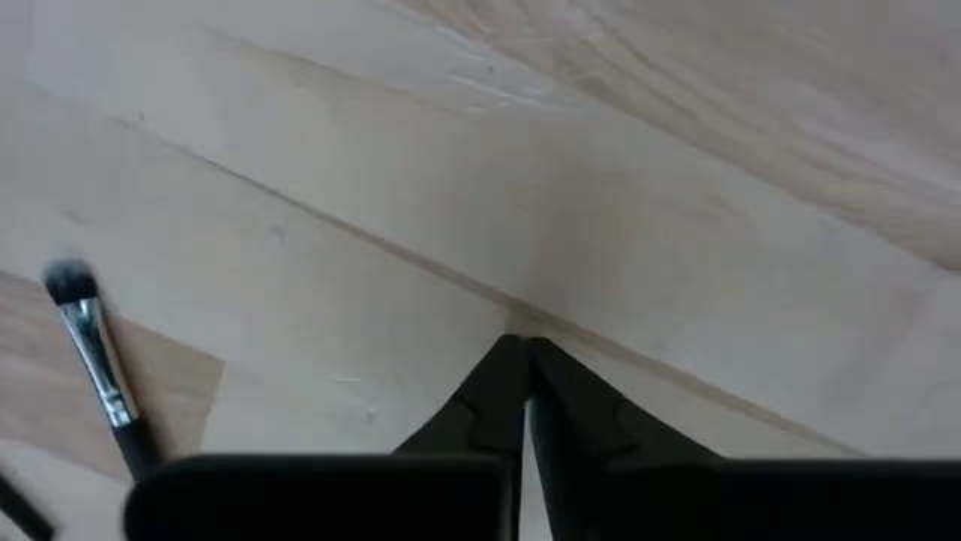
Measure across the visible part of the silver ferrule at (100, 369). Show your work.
Real size: about 3.0 cm
Edges: (78, 303), (120, 426)
Size in pixels = sqrt((120 - 78)^2 + (426 - 303)^2) = 130 px
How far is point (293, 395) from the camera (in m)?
0.11
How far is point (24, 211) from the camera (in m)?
0.10
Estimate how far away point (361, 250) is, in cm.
9.8
